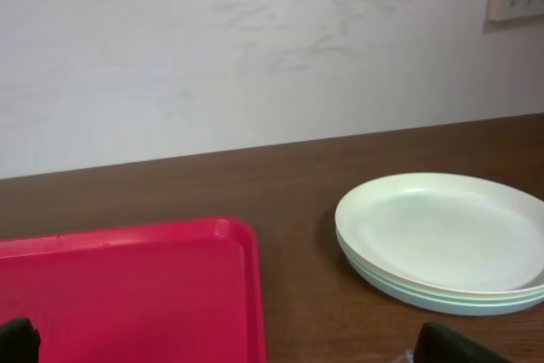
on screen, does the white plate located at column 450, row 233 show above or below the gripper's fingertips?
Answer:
Above
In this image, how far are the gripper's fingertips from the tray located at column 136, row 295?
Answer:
About 0.281 metres
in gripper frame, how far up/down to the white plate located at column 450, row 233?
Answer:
Down by 0.112 metres
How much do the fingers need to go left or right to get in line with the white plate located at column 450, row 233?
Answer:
Right by 0.209 metres
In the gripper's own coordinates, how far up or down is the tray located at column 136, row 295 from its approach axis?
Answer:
Down by 0.161 metres
